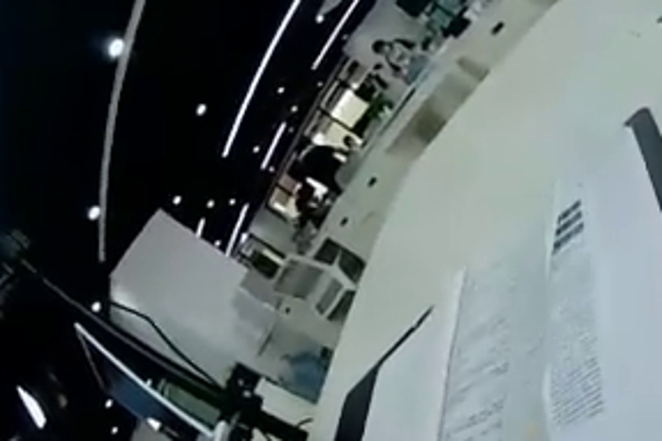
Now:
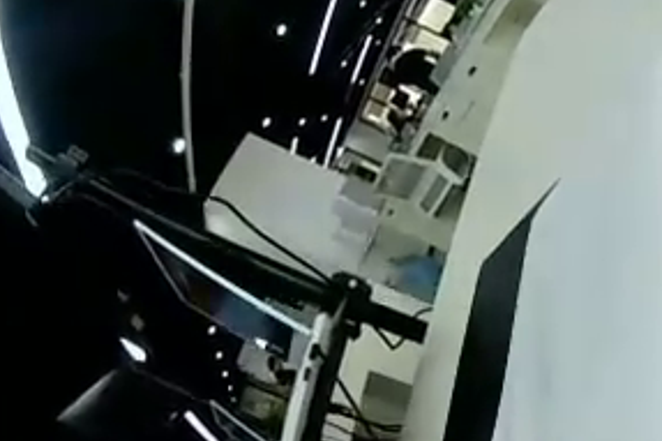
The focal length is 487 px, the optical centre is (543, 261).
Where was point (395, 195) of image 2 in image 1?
[292, 294]
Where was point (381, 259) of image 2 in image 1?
[276, 355]
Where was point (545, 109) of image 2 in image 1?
[405, 268]
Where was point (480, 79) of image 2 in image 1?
[379, 191]
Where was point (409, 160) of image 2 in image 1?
[307, 262]
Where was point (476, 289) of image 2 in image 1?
[343, 411]
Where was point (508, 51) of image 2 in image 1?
[405, 169]
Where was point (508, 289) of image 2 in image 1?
[361, 421]
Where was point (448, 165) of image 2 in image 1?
[344, 269]
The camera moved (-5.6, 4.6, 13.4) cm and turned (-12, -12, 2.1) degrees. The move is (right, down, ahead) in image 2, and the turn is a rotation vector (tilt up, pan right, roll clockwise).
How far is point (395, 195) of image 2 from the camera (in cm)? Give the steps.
Match in image 1: (292, 294)
Lens distortion: too large to triangulate
Depth: about 340.0 cm
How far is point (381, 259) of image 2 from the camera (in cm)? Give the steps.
Match in image 1: (276, 355)
Lens distortion: too large to triangulate
Depth: about 421.5 cm
